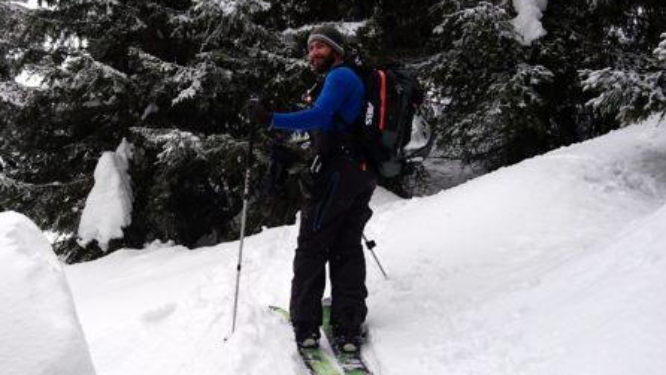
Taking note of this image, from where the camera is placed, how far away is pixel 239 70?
8.64 m

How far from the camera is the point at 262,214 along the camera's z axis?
379 inches

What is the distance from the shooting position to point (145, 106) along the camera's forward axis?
952 centimetres

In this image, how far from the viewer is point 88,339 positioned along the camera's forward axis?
4.84 m

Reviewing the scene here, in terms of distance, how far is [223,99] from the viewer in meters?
9.14

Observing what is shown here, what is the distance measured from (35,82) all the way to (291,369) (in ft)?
23.3

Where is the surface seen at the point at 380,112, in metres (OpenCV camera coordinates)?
(0.28, -0.55, 4.62)

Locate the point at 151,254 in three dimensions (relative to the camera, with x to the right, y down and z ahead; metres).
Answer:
(-3.04, 1.11, 9.21)

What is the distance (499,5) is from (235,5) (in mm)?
3617

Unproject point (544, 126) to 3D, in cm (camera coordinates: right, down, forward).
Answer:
(283, -85, 959)

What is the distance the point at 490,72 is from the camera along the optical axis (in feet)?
28.9

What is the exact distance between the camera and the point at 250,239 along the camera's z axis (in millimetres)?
8486

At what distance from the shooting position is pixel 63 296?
287 centimetres

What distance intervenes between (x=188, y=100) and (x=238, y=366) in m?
6.29

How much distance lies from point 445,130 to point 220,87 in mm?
3436

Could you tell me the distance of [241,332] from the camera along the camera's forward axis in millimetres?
4604

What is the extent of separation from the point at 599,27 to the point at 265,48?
456 cm

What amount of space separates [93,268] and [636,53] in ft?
27.1
